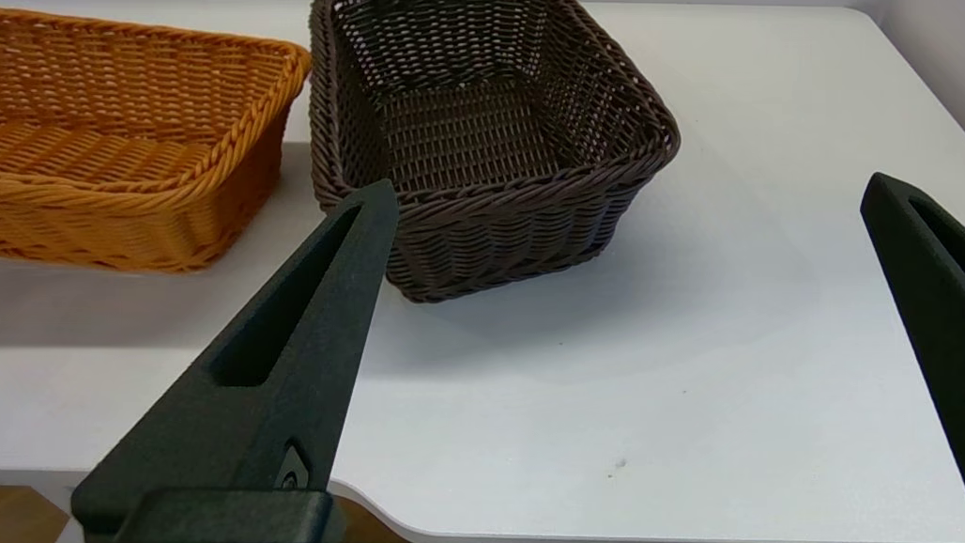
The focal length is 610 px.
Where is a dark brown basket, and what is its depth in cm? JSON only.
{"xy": [485, 103], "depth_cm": 53.0}
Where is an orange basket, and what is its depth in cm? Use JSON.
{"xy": [131, 113], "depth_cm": 47.3}
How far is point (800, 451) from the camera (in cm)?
28.7
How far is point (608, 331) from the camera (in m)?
0.343
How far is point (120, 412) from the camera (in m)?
0.301
